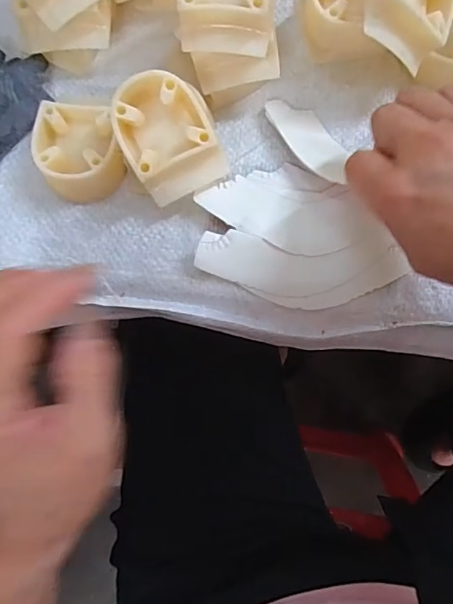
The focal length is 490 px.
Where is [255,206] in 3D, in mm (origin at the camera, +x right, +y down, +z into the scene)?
(17, -53, 270)

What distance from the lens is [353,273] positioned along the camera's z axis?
0.269 meters

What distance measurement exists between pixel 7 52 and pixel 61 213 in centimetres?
10.7

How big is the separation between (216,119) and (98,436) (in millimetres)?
189

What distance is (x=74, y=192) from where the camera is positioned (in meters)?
0.277

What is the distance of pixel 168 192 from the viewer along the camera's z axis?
0.868 ft

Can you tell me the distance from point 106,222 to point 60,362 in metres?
0.116

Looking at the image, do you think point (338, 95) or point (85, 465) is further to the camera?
point (338, 95)

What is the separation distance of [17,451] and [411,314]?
20.5 cm

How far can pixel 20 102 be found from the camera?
0.949 ft

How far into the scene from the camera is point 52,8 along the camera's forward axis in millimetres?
260

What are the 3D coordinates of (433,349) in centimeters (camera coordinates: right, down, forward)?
(13.5, 3.1, 31.0)

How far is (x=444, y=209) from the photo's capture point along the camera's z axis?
189 millimetres

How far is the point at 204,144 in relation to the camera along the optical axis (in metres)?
0.252

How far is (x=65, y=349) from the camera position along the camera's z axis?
0.194 m

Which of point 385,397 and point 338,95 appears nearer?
point 338,95

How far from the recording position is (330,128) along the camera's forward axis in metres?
0.285

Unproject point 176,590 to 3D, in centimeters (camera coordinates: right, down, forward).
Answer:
(-3.5, 20.6, 36.5)

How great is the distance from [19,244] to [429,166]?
0.221 meters

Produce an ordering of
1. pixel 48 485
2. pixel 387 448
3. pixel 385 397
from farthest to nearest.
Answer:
pixel 385 397 > pixel 387 448 > pixel 48 485

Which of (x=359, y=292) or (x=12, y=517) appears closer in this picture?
(x=12, y=517)

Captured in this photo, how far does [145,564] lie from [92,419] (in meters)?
0.242

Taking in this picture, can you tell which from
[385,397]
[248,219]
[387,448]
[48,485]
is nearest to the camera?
[48,485]
